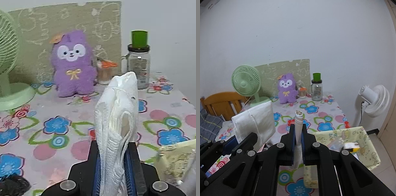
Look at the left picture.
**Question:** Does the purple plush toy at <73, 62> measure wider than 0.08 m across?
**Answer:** Yes

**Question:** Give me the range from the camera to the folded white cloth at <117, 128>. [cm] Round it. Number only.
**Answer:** 11

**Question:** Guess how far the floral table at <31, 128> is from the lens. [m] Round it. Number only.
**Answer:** 0.49

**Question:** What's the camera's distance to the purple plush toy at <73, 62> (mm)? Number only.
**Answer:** 616

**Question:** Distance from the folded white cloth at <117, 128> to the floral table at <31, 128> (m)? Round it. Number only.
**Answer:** 0.44

